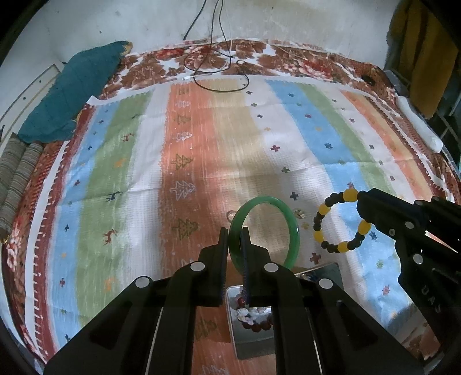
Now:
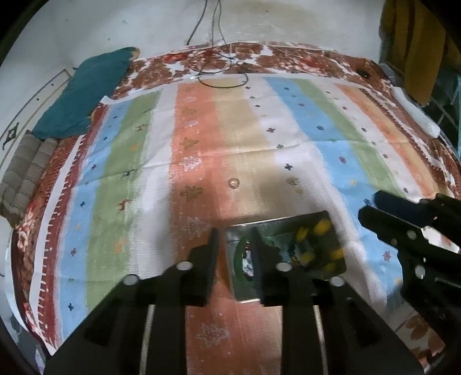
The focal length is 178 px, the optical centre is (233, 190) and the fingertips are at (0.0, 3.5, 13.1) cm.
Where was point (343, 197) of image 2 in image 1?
[349, 231]
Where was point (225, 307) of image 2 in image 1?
[224, 350]
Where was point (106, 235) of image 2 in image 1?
[93, 270]
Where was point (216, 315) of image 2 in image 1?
[216, 357]
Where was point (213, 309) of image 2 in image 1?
[212, 352]
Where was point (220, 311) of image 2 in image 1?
[220, 354]
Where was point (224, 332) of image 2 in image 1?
[224, 372]
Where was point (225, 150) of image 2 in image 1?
[223, 173]
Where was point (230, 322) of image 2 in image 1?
[229, 363]
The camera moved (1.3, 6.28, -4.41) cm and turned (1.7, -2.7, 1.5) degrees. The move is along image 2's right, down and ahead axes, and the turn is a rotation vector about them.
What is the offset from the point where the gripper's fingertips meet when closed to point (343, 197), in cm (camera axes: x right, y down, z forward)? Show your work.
Same point in image 1: (349, 231)
Lens distortion: too large to triangulate
Depth by eye ≈ 29.6 cm
Right of the camera ≈ 21.1 cm
Down from the camera ≈ 1.3 cm
Offset = (right, down, depth) - fingertips = (21.1, 1.3, 29.6) - (0.0, 3.5, 13.1) = (21.1, -2.2, 16.5) cm
Would the fingertips close on that exact spot? no
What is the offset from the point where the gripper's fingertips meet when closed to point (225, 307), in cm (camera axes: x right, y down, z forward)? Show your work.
Same point in image 1: (224, 350)
Lens distortion: too large to triangulate
Depth by eye ≈ 20.3 cm
Right of the camera ≈ -1.1 cm
Down from the camera ≈ 15.9 cm
Offset = (right, down, depth) - fingertips = (-1.1, 15.9, 20.3) - (0.0, 3.5, 13.1) = (-1.1, 12.4, 7.2) cm
Would the fingertips close on that exact spot? no
